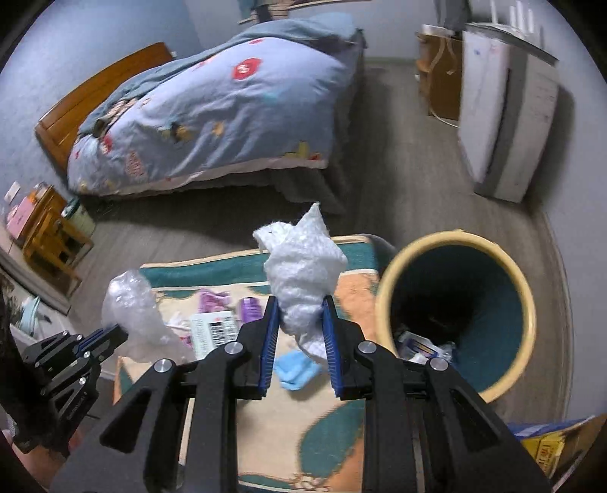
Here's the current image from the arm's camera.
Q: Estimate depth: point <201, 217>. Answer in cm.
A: 89.3
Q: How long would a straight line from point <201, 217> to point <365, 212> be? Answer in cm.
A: 63.6
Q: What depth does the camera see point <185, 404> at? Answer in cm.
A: 6.1
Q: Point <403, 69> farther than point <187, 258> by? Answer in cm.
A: 93.7
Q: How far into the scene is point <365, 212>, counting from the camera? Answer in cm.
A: 72.3
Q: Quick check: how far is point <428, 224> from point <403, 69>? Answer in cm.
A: 220.8
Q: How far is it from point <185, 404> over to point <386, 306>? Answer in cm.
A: 26.6
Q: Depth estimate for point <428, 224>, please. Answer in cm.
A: 64.2
